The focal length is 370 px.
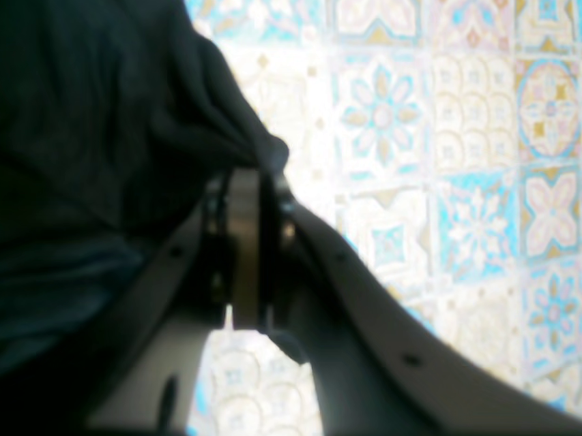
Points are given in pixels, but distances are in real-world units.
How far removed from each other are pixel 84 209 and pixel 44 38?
80 millimetres

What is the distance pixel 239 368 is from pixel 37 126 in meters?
0.170

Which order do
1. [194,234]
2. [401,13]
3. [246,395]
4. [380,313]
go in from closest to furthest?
1. [380,313]
2. [194,234]
3. [246,395]
4. [401,13]

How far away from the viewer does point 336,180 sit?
0.826ft

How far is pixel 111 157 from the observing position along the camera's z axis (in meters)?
0.176

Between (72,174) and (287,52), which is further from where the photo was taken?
(287,52)

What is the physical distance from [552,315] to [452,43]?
9.92 inches

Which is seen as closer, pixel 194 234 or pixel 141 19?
pixel 194 234

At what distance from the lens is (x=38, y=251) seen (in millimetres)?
162

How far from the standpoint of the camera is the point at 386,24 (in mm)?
267

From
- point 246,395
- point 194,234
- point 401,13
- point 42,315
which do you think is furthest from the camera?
point 401,13

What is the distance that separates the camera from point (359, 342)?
0.063m

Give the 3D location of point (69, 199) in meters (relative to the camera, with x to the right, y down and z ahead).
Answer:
(-0.105, -0.009, 0.167)

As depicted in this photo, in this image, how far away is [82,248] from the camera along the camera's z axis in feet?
0.560

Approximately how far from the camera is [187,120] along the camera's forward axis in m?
0.189

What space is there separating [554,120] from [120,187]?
36.6 centimetres

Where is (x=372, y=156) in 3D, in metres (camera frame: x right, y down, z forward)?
(0.055, -0.042, 0.264)

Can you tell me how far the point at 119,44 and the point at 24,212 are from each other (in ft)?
0.303

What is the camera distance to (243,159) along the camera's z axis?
0.639ft

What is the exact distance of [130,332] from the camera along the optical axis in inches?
2.30

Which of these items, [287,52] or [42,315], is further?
[287,52]

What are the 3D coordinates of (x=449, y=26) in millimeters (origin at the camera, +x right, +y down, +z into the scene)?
(117, -143, 293)

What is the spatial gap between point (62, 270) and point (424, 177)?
0.242 metres
